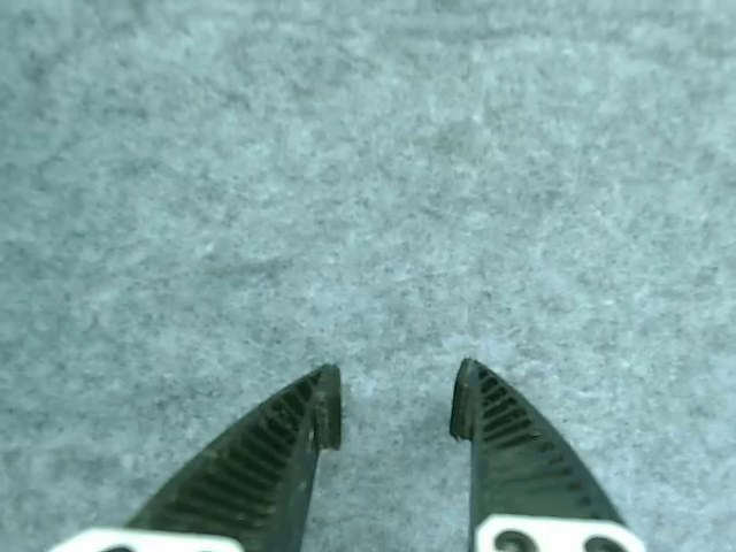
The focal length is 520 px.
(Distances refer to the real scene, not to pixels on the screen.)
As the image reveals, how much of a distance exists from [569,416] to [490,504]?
0.065 meters

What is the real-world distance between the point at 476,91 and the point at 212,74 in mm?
65

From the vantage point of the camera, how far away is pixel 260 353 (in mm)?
127

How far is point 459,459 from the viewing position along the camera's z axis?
0.133 m

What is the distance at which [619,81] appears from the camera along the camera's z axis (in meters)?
0.135

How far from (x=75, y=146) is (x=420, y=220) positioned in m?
0.083

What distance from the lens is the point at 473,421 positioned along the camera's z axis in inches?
4.18

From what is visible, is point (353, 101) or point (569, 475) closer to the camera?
point (569, 475)

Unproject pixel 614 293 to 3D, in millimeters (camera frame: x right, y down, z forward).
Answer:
(62, 4, 137)

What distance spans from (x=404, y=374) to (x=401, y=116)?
6.5cm

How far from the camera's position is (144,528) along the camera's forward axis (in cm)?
7.5

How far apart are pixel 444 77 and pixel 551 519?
0.101 m

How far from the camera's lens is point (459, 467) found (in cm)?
13.4

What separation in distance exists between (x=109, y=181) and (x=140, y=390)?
0.164 ft

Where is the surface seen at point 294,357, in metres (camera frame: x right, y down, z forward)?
(-0.021, 0.020, 0.128)

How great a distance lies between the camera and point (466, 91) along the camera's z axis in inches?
5.16

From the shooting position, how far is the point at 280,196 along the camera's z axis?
12.6cm

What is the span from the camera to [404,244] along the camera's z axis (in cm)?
13.0

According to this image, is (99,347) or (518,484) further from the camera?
(99,347)

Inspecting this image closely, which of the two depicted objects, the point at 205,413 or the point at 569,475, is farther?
the point at 205,413

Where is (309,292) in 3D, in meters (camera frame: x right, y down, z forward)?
(-0.018, 0.004, 0.128)
